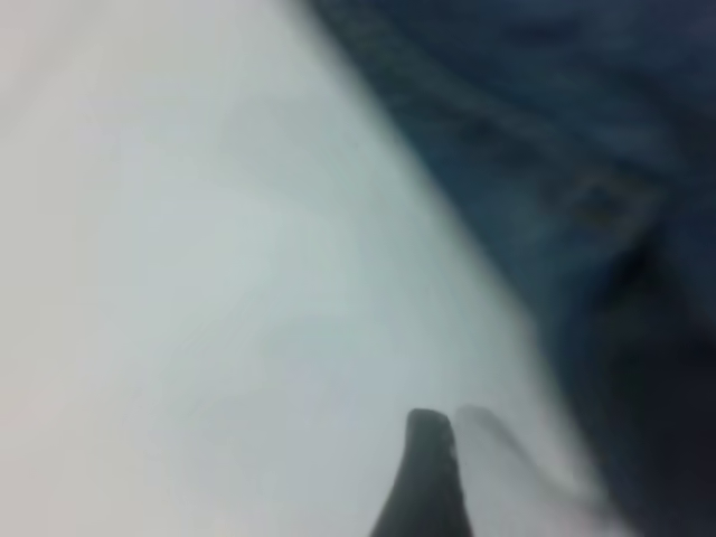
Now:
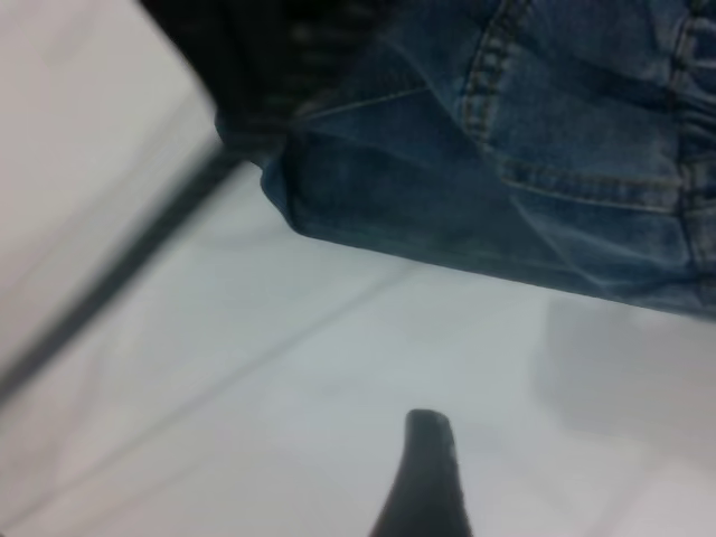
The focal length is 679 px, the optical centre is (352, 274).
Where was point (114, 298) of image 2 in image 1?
out of view
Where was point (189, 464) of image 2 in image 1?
out of view
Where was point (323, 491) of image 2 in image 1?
out of view
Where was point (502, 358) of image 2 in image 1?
out of view
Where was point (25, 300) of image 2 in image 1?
out of view
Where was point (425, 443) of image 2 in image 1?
on the gripper
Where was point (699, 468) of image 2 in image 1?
out of view
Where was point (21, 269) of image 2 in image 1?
out of view
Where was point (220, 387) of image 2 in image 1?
out of view
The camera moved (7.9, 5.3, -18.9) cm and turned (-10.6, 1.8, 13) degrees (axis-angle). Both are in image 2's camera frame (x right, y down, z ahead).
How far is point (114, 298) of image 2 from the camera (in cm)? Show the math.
Match in image 1: out of view, so can't triangulate
Depth ≈ 38.5 cm
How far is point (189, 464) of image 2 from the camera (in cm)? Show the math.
Match in image 1: out of view, so can't triangulate
Depth ≈ 37.3 cm
